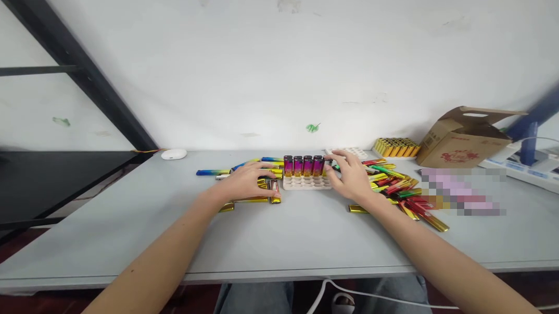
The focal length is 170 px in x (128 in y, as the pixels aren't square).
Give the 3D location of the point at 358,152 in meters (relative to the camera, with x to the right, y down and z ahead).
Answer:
(0.262, -0.021, 0.519)

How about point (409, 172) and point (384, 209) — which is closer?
point (384, 209)

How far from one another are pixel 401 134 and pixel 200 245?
0.630m

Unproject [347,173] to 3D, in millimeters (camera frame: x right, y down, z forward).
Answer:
(132, 42, 307)

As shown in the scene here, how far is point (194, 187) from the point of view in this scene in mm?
407

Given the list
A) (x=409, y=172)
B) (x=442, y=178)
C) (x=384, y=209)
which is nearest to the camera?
(x=384, y=209)

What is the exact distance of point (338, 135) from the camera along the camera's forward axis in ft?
1.675

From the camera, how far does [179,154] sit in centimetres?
53.0

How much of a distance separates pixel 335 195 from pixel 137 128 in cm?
59.2

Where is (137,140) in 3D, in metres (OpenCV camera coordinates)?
(-0.413, -0.066, 0.546)

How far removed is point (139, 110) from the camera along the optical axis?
19.39 inches

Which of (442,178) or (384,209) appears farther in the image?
(442,178)

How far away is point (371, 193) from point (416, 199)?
13.7cm

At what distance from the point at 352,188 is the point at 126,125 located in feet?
2.033

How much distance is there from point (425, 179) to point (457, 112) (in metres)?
0.245

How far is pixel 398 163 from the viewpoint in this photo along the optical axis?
459mm

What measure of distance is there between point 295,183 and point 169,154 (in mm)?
387

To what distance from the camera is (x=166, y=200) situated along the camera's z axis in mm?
375

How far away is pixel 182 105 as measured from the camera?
46.4 centimetres

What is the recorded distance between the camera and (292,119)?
0.472 meters

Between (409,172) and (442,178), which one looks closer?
(442,178)

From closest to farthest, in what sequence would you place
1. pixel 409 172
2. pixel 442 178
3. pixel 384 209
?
pixel 384 209
pixel 442 178
pixel 409 172

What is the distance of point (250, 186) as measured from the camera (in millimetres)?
332
